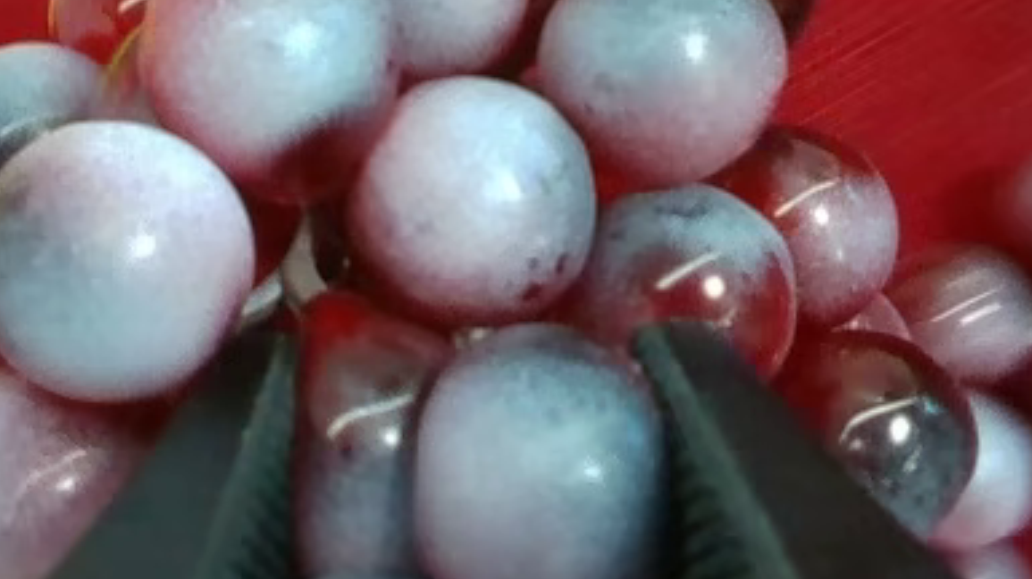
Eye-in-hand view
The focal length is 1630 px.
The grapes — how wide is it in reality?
about 1.7 cm
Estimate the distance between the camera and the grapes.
about 10.7 cm
